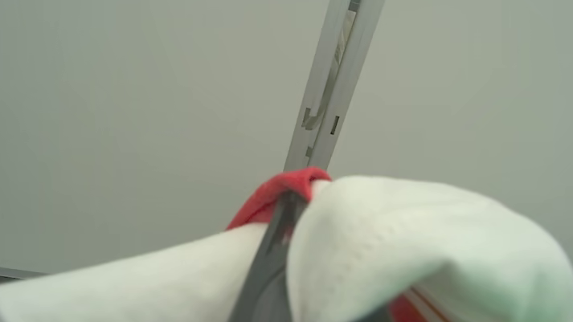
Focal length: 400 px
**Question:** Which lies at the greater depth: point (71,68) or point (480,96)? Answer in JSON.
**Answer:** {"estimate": "point (480,96)"}

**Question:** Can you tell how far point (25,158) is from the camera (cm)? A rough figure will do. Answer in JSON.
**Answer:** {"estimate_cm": 66}

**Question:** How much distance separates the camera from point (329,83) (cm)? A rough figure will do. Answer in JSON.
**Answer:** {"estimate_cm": 69}

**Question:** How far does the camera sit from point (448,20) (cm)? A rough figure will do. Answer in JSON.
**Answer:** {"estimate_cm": 66}

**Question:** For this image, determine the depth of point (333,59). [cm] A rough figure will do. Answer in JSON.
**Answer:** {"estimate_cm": 68}

